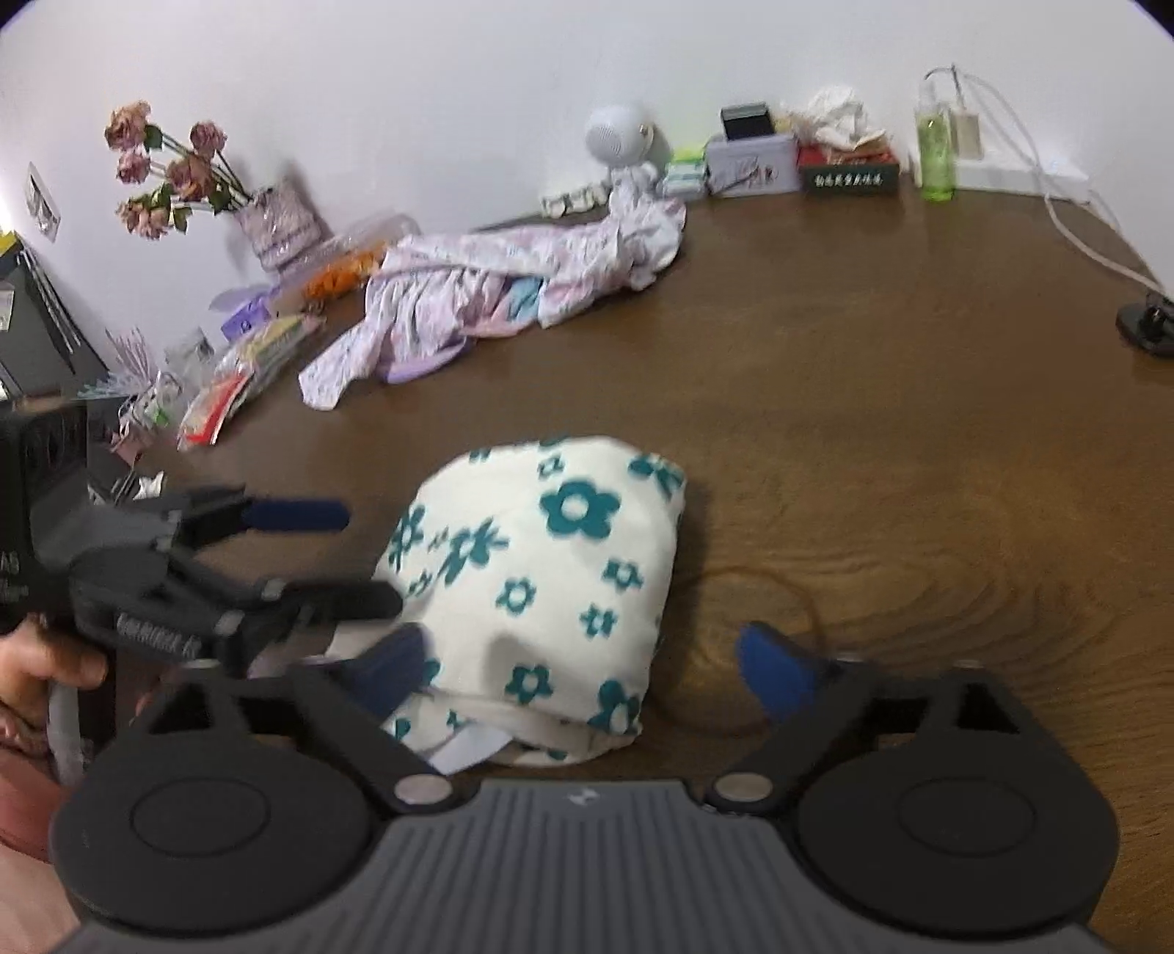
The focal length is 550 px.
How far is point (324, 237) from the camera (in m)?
0.921
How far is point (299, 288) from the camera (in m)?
0.826
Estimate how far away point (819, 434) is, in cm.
27.2
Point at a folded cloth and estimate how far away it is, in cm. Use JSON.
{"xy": [544, 580], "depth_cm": 19.3}
